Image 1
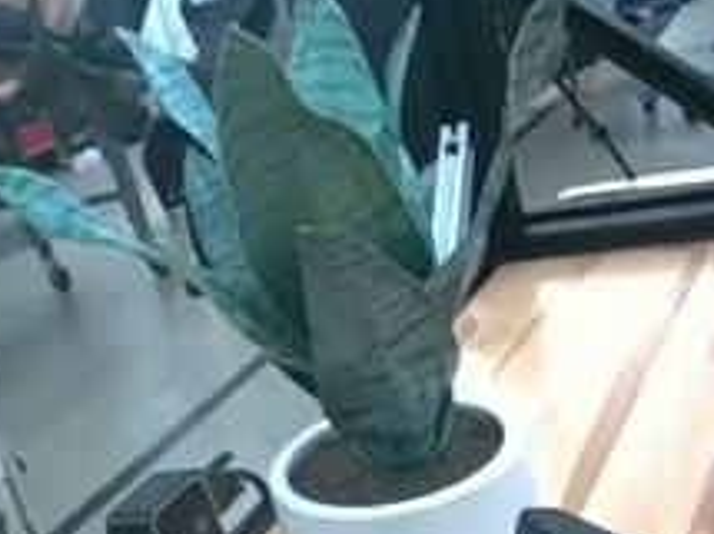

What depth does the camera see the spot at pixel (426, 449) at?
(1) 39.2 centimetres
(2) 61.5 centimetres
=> 1
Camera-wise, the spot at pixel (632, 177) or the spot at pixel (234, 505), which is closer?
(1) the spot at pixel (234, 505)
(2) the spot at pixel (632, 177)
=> 1
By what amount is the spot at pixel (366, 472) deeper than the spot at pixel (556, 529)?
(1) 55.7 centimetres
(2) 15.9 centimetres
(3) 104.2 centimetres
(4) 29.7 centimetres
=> 4
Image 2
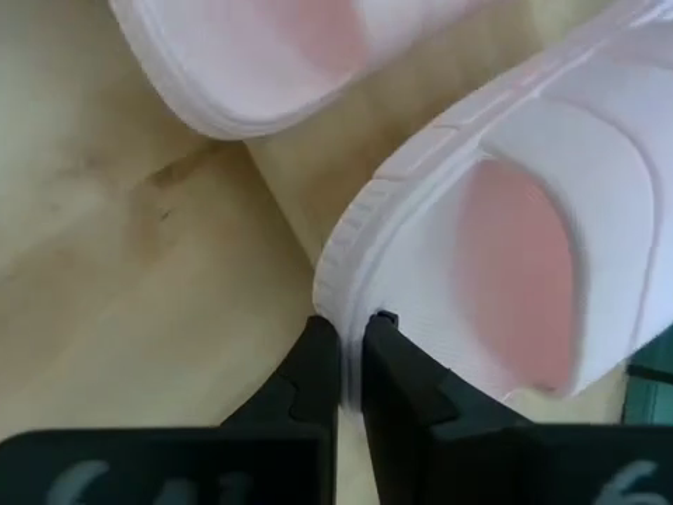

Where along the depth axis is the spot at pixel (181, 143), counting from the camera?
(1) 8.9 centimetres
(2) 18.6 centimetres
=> 2
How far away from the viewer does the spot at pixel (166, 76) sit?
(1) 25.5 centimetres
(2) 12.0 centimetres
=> 2
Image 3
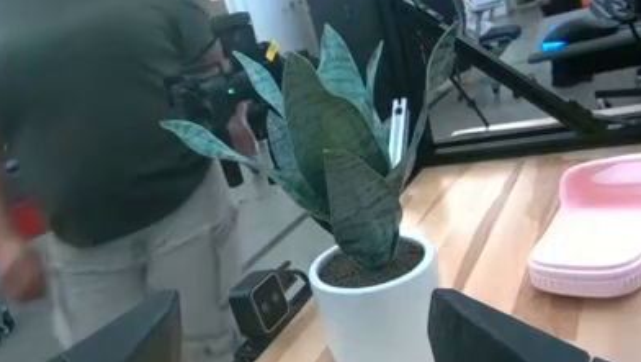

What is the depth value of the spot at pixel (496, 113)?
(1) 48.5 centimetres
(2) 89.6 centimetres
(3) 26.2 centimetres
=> 2
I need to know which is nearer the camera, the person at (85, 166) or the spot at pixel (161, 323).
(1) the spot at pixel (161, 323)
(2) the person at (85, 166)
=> 1
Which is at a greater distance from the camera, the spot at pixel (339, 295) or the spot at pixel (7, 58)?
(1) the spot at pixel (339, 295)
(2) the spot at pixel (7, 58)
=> 2
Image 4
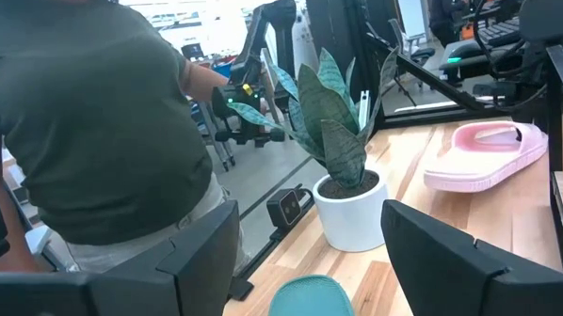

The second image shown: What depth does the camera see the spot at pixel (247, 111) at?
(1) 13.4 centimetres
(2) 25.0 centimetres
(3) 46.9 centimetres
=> 1
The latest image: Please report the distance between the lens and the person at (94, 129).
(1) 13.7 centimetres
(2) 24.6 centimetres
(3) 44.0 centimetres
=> 3
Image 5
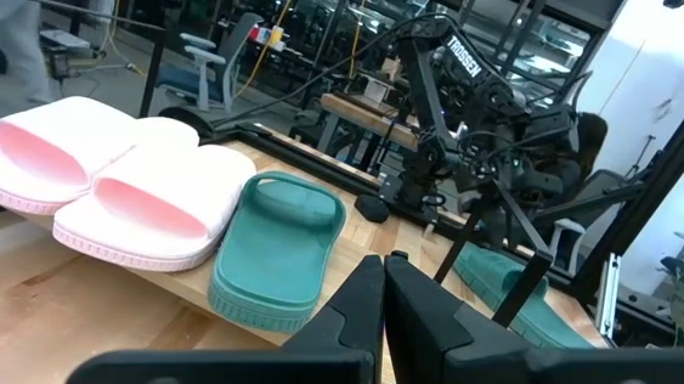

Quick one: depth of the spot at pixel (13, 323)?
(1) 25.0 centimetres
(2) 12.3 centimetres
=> 1
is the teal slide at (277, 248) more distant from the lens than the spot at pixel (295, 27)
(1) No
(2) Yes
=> 1
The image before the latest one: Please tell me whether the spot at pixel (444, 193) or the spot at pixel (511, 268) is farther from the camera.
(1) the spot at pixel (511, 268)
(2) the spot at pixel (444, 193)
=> 2
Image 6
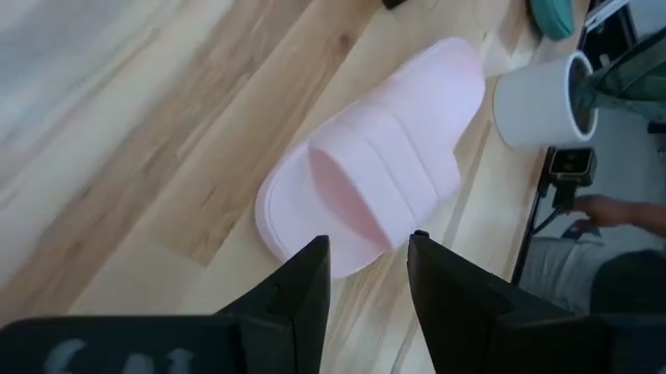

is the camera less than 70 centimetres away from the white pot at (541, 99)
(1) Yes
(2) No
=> 1
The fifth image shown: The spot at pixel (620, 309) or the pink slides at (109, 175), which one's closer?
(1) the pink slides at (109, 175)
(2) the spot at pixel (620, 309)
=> 1
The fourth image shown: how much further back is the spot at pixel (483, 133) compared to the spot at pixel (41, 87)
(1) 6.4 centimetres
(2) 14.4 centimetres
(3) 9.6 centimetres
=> 3
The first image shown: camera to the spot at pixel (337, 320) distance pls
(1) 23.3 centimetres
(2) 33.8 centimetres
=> 2
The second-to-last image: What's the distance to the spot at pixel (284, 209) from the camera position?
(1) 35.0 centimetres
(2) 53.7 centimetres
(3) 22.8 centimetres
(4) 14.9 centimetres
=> 1
